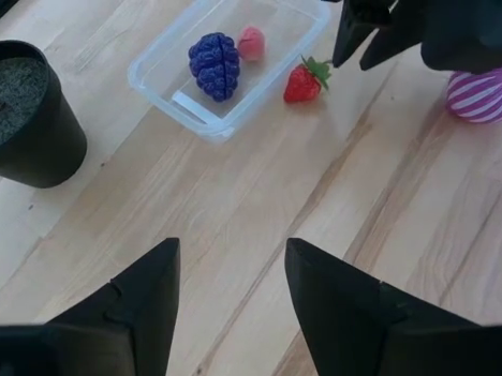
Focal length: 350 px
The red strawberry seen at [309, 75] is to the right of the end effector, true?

yes

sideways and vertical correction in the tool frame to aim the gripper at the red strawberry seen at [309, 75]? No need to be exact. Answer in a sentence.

It's 8 centimetres right and 5 centimetres up in the gripper's frame.

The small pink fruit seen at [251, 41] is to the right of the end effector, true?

yes

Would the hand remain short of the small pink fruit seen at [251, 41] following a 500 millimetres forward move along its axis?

no

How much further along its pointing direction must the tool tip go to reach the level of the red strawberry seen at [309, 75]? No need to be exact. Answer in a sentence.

Measured along the approach axis, the fingertips are short of the red strawberry seen at [309, 75] by 23 centimetres.

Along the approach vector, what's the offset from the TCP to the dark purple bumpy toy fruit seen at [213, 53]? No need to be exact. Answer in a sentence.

Measured along the approach axis, the fingertips are short of the dark purple bumpy toy fruit seen at [213, 53] by 24 centimetres.

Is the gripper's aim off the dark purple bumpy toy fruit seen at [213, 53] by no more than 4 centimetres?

no

